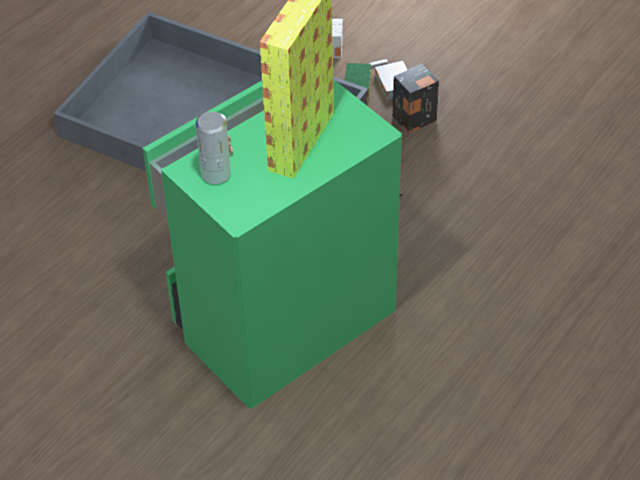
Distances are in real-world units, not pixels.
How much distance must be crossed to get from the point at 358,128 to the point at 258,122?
18.4 centimetres

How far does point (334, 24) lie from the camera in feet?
11.716

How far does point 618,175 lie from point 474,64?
1.568ft

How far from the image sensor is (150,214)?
10.720ft

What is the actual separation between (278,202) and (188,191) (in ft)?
0.530

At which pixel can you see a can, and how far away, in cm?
(213, 147), 254.7 cm

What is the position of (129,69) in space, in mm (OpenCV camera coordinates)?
(-460, -411, 3577)

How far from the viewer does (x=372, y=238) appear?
284.1cm

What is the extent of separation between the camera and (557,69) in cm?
355.7

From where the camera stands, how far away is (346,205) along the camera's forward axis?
2709 millimetres

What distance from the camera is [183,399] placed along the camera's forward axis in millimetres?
2938

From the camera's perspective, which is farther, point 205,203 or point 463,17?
point 463,17

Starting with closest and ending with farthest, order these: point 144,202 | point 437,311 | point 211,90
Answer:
point 437,311 → point 144,202 → point 211,90

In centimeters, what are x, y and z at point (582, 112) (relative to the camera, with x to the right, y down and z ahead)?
(61.2, -29.7, 345.8)

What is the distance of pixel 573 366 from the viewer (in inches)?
117.17

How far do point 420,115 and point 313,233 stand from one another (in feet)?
2.616

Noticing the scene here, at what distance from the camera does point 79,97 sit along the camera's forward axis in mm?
3436

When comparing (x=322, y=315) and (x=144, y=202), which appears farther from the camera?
(x=144, y=202)
